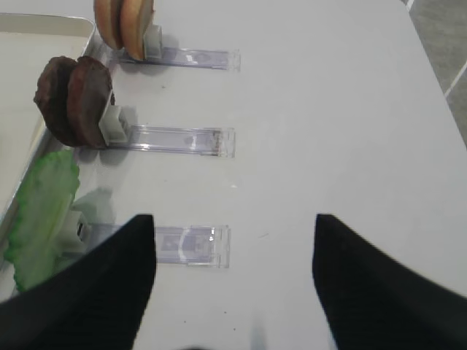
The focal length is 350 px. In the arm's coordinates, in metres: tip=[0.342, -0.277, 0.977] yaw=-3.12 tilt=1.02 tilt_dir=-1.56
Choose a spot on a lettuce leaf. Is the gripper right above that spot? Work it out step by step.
Lettuce leaf: pixel (44, 211)
Going straight down, the gripper lands at: (226, 346)
Error right in the picture ≈ -0.136 m
Error up in the picture ≈ 0.077 m
Picture right, in the arm's axes = (cos(yaw), sin(yaw)) = (cos(-3.12), sin(-3.12)) = (-1.000, -0.022)
Picture up, in the arm's axes = (-sin(yaw), cos(yaw)) = (0.022, -1.000)
Move = error right * picture right + error up * picture up = -0.136 * (-1.000, -0.022) + 0.077 * (0.022, -1.000) = (0.138, -0.074) m
Goal = tip + move = (0.342, -0.277) + (0.138, -0.074) = (0.480, -0.351) m
Length of the move = sqrt(0.138^2 + (-0.074)^2) = 0.157 m
Lined up (within 0.02 m)? 0.157 >= 0.02, so no
